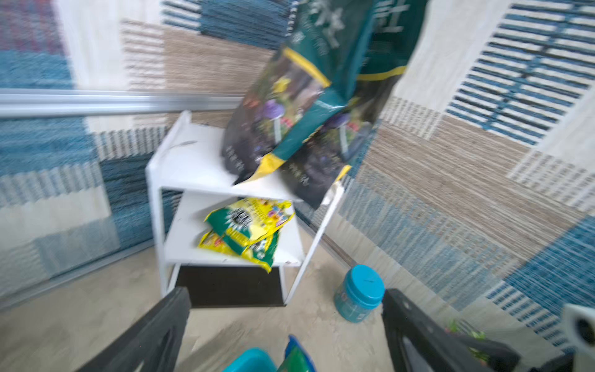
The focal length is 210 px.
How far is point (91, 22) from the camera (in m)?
0.319
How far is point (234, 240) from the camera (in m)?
0.400
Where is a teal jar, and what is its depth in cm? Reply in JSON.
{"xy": [358, 293], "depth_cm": 50.8}
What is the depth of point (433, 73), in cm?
47.5
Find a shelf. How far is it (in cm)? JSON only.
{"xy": [192, 161], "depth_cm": 33.7}
